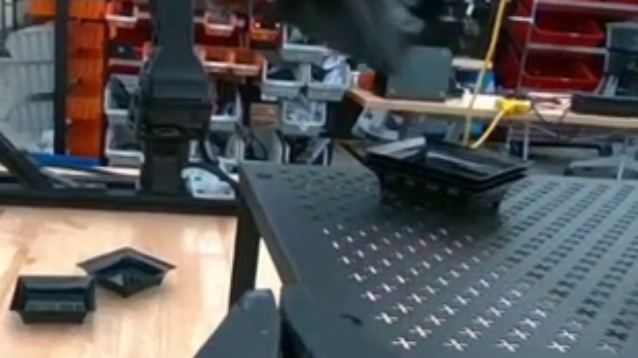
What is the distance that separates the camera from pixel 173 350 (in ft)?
1.53

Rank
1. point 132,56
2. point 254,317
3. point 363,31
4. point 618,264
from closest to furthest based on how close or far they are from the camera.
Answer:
point 254,317
point 618,264
point 363,31
point 132,56

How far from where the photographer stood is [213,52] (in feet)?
7.74

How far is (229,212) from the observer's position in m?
0.77

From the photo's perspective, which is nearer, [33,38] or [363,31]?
[363,31]

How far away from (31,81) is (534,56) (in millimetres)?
2598

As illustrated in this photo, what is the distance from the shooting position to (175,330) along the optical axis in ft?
1.62

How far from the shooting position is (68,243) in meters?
0.62

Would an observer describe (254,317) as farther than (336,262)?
No

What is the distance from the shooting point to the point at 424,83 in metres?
2.48

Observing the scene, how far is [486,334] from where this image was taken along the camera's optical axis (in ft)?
0.70

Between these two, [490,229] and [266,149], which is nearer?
[490,229]

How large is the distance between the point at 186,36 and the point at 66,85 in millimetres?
2050

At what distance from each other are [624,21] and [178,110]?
3655 mm

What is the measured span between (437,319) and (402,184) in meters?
0.15

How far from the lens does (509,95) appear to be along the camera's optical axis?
2723mm

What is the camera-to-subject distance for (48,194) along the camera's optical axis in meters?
0.71

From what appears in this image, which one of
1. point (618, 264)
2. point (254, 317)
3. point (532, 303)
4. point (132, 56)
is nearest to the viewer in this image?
point (254, 317)

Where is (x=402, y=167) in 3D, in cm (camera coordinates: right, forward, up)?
(4.1, 35.4, 0.6)

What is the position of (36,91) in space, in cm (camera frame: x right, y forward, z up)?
(-116.4, 261.3, 36.4)

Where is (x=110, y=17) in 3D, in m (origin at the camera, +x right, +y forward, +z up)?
(-0.734, 2.274, 0.569)

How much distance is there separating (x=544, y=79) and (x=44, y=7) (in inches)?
103.14

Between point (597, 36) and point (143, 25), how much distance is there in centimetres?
257.5
